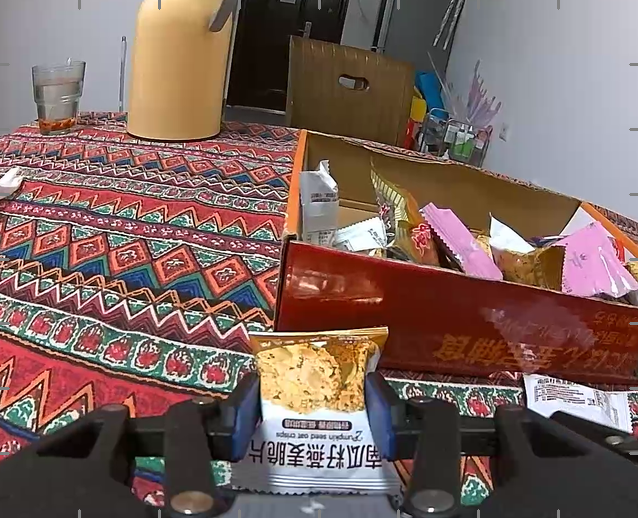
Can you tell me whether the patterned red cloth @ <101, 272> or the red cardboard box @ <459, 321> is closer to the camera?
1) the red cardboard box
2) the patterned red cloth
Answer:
1) the red cardboard box
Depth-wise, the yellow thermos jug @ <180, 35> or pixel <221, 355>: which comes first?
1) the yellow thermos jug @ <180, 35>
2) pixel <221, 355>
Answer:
2) pixel <221, 355>
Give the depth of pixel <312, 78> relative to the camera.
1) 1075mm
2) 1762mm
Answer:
1) 1075mm
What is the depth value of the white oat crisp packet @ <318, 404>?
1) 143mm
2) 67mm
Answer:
1) 143mm
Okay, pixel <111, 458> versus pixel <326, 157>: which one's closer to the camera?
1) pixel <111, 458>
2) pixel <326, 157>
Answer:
1) pixel <111, 458>
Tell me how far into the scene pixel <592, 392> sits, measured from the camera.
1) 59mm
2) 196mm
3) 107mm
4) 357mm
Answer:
2) 196mm
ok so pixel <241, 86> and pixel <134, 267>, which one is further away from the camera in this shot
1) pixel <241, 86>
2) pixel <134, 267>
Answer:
1) pixel <241, 86>
